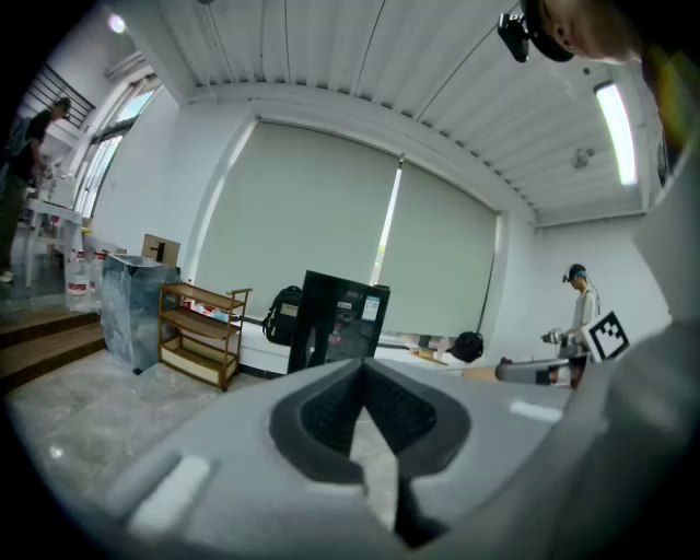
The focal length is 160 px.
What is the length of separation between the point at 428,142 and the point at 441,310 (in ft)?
6.384

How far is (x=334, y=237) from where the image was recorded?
4.973 feet

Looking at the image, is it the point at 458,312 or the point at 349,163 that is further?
the point at 458,312

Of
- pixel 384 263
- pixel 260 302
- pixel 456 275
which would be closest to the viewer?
pixel 260 302

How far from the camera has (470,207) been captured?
187.9 centimetres

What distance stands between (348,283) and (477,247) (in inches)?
84.20

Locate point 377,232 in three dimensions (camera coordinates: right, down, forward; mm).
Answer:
(227, -467, 1609)

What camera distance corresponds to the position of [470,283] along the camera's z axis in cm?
192.6

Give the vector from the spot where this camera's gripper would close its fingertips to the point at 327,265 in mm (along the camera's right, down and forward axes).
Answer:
(-263, -182, 1407)

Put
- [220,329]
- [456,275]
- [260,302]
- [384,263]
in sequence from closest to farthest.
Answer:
[220,329]
[260,302]
[384,263]
[456,275]

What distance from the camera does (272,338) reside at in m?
1.204

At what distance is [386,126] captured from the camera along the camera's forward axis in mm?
1351

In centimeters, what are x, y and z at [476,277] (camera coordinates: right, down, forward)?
(163.4, -2.5, 194.5)

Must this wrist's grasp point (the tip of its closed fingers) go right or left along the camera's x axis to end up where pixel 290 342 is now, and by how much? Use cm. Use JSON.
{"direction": "left", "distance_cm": 52.7}

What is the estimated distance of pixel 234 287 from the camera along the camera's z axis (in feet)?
4.358

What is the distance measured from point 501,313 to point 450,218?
1456 mm

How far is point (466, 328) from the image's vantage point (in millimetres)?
1958

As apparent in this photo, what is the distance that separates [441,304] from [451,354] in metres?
0.658

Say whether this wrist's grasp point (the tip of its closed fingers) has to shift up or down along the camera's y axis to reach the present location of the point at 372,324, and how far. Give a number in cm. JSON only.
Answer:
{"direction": "down", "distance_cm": 15.1}

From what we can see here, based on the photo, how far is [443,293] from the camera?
71.74 inches

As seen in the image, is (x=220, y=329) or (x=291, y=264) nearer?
(x=220, y=329)

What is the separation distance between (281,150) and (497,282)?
311.7cm

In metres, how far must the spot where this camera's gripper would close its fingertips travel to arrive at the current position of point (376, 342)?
0.685

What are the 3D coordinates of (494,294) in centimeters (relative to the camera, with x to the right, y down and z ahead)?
(196.6, 22.1, 192.0)

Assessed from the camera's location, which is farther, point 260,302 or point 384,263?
point 384,263

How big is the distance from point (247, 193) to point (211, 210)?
1.275ft

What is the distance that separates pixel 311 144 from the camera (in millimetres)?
1406
